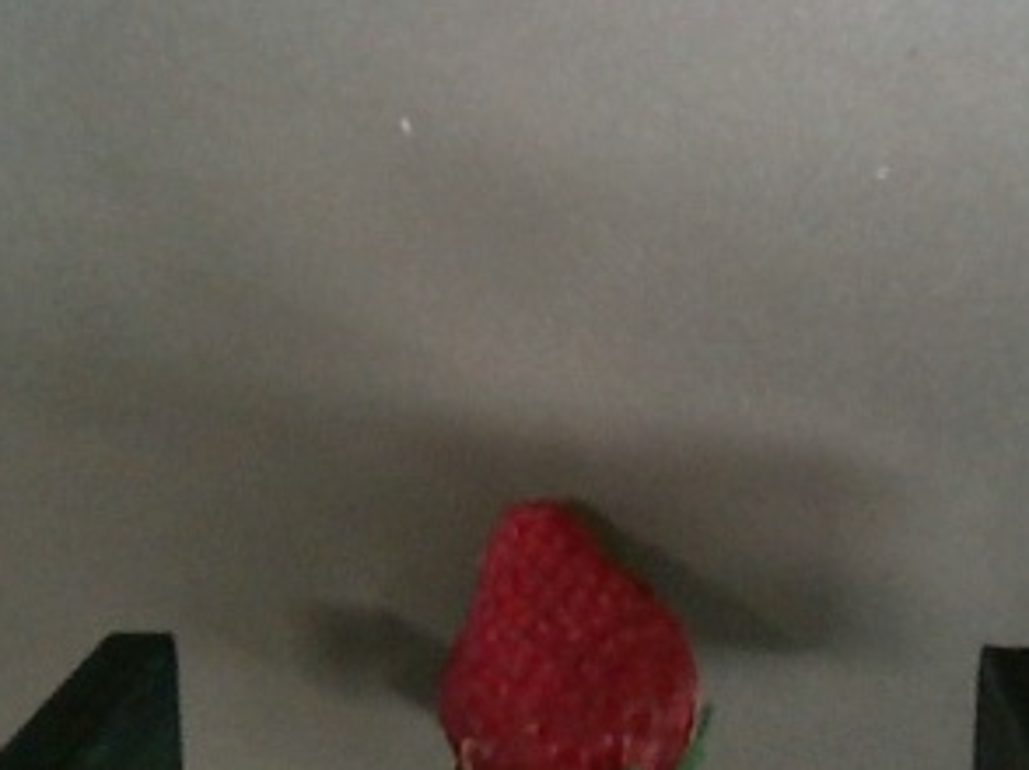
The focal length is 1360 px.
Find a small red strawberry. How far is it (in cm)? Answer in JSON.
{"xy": [572, 684], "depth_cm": 15.3}
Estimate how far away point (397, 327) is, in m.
0.16
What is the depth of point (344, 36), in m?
0.15
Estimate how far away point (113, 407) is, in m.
0.16
